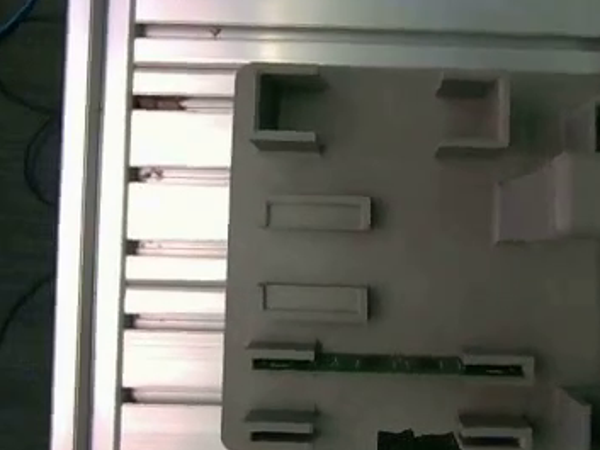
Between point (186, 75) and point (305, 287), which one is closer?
point (305, 287)

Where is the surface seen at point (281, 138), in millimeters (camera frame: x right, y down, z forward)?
(-8, -42, 326)

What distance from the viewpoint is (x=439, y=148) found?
330 millimetres

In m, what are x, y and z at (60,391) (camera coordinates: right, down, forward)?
(-0.127, 0.089, 0.378)

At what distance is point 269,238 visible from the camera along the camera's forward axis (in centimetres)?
36.1

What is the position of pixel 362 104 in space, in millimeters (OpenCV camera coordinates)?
(34, -65, 360)

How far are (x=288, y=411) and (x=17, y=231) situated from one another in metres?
1.02

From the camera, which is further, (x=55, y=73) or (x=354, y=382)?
(x=55, y=73)

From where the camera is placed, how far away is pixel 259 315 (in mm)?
354

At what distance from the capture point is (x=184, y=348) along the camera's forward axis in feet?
1.23

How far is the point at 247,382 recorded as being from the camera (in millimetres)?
362

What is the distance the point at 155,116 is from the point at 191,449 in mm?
181

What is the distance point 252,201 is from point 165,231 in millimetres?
52

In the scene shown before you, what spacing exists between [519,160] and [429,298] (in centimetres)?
8.9

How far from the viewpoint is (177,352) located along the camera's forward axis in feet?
1.23

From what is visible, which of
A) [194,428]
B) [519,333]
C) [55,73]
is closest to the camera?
[519,333]

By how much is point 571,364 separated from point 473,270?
0.240ft

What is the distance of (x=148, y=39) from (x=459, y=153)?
18.1 cm

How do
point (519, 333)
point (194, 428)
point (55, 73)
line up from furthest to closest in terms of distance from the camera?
point (55, 73) > point (194, 428) > point (519, 333)

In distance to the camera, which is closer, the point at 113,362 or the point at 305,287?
the point at 305,287

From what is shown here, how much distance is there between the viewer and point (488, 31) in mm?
361

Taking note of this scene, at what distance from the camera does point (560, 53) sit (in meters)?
0.36

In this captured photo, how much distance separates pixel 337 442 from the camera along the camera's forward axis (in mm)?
358
